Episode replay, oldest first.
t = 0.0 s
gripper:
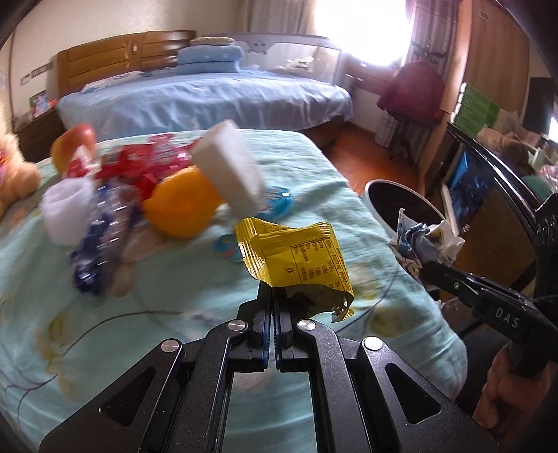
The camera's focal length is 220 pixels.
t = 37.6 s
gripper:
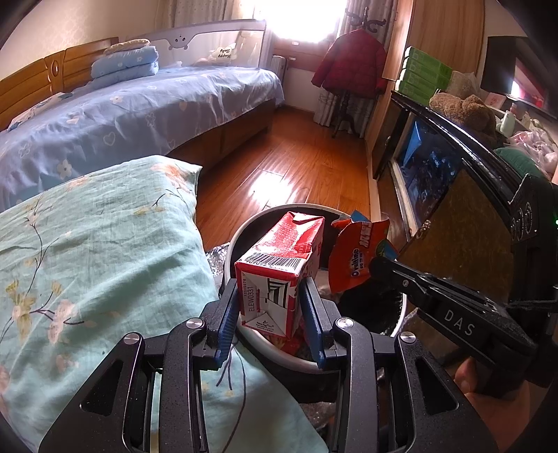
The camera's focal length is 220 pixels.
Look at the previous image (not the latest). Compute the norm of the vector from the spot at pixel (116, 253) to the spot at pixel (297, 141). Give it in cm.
34.5 cm
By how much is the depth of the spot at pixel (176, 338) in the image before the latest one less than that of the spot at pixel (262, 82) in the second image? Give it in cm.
99.6 cm
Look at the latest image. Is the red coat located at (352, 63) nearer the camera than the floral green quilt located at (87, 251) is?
No
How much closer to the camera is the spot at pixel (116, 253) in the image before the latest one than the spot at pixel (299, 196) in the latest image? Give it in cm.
92.1 cm
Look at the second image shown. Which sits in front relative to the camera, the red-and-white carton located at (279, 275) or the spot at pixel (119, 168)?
The red-and-white carton located at (279, 275)
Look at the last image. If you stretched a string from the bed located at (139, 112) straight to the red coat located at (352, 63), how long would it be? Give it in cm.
177.4 cm
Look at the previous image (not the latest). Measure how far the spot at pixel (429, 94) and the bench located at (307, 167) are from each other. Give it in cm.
200.7 cm
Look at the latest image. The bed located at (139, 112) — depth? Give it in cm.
46.4 cm
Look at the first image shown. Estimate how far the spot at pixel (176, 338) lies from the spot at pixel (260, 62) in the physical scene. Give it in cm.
243.8 cm
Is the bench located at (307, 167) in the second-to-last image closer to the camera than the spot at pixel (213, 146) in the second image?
Yes
